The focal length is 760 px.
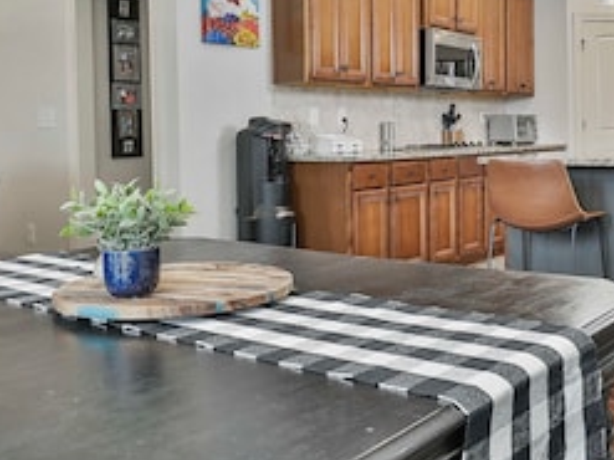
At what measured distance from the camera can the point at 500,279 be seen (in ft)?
4.91

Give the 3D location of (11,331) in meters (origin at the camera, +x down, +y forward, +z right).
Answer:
(0.15, 1.32, -0.46)

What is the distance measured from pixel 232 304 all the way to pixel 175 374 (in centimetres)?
28

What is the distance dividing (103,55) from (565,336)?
5.13 meters

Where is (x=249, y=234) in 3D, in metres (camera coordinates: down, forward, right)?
(0.01, 4.60, -0.31)

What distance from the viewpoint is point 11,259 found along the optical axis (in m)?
2.02

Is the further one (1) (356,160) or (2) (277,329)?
(1) (356,160)

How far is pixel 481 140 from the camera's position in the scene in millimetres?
7036

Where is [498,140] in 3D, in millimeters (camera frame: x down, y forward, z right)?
(-852, 6993, 1826)

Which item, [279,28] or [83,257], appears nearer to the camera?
[83,257]

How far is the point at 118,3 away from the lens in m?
5.67

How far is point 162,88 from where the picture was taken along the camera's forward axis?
4354 mm

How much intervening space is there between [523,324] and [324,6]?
3.99 m

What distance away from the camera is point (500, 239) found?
236 inches

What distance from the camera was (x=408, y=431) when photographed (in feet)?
2.68

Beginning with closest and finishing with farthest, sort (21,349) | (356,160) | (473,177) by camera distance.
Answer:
(21,349) < (356,160) < (473,177)

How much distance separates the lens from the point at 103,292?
4.81ft

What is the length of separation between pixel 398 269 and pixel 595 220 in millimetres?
2282

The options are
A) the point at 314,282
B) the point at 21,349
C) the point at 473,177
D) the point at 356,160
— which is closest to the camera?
the point at 21,349

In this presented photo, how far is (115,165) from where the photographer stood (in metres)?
5.89

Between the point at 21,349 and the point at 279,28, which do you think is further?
the point at 279,28

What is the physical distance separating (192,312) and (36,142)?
14.5 ft

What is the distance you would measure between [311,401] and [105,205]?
0.66 metres
